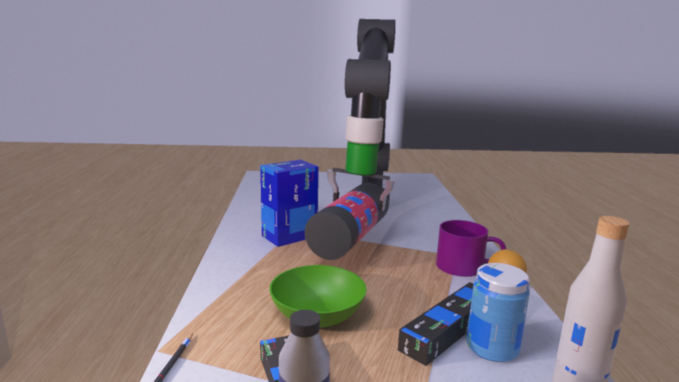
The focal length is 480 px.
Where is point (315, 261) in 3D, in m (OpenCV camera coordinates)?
(-0.047, 0.137, 0.940)

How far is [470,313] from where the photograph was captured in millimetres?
675

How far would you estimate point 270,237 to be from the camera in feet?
3.335

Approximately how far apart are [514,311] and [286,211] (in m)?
0.503

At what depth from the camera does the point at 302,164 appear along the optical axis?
1013mm

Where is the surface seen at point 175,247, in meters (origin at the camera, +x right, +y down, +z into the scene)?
(-0.928, 0.319, 2.720)

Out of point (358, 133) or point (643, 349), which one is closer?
point (358, 133)

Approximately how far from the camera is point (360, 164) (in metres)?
0.918

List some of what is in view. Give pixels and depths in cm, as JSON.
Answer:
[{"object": "jar", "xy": [498, 311], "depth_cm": 63.3}, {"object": "mug", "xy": [463, 248], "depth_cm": 88.0}, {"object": "bottle", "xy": [594, 309], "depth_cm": 54.8}]

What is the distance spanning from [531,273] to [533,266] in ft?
0.337

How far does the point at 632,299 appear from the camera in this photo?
2.312m

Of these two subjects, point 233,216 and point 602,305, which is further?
point 233,216

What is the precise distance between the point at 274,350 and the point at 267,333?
8.7 centimetres

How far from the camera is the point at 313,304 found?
780 millimetres

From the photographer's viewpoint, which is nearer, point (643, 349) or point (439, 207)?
point (439, 207)

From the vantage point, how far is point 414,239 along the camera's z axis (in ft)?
3.483

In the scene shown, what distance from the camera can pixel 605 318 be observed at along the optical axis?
54.6cm

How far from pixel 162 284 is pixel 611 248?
2.155 meters
